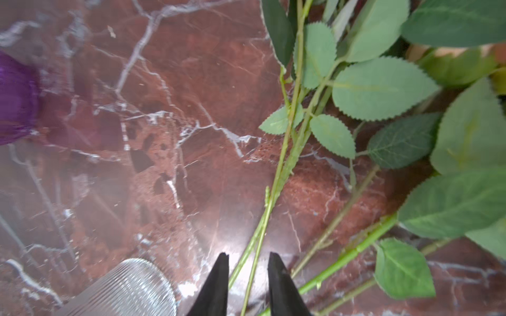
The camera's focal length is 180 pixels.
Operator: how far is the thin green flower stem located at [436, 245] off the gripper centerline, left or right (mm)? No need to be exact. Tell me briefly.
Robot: Roughly 127 mm right for the thin green flower stem located at [436, 245].
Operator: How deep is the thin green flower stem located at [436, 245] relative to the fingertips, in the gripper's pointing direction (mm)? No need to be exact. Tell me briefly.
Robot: Around 18 mm to go.
